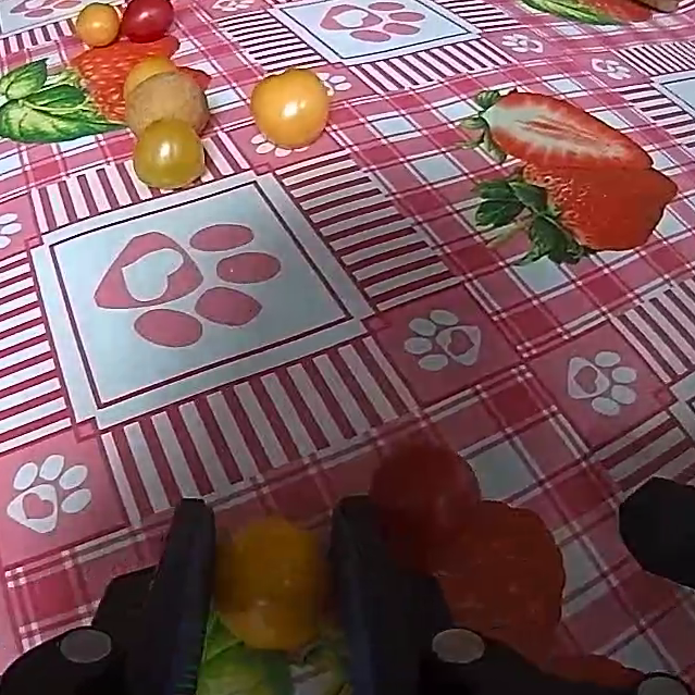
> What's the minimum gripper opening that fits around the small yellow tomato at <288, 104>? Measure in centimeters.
2.4 centimeters
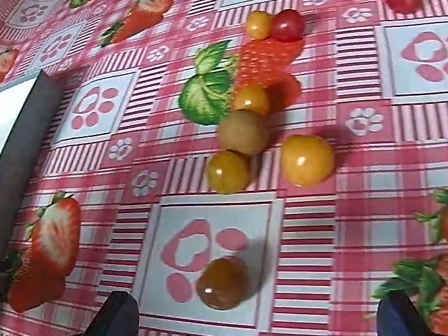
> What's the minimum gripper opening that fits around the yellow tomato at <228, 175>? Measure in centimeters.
2.1 centimeters
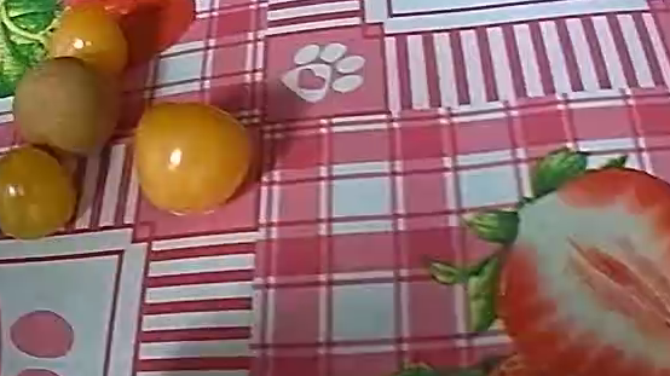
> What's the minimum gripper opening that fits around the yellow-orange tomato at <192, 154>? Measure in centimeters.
2.4 centimeters
